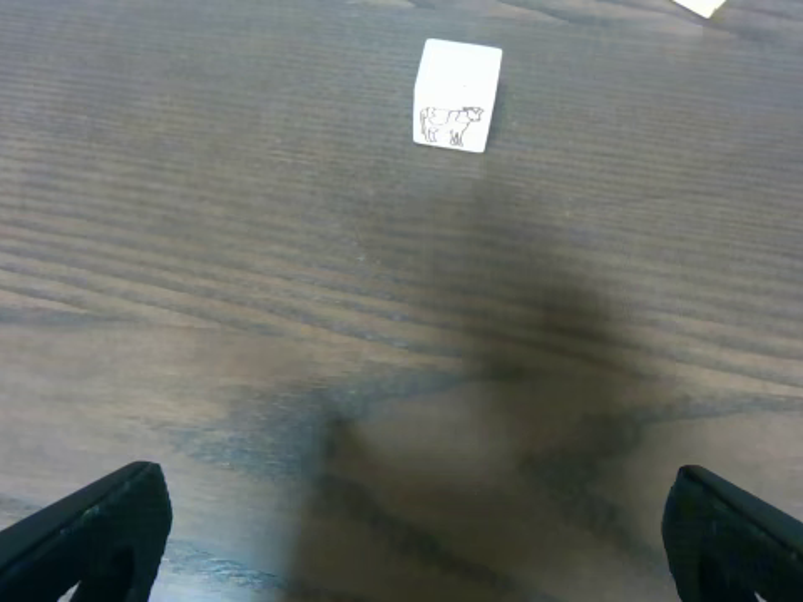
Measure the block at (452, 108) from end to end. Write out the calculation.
Physical size: about 4.0 cm
Edge pixels: (447, 148), (462, 44)
Size in pixels = sqrt((462 - 447)^2 + (148 - 44)^2) = 105 px
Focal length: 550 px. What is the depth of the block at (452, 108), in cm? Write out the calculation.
Distance = focal length * physical size / size in pixels = 550 * 4.0 / 105 = 21.0 cm
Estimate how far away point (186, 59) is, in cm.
24.8
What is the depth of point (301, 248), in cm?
20.7
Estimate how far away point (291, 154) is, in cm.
22.6
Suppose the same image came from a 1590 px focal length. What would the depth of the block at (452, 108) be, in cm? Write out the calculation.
Distance = focal length * physical size / size in pixels = 1590 * 4.0 / 105 = 60.6 cm
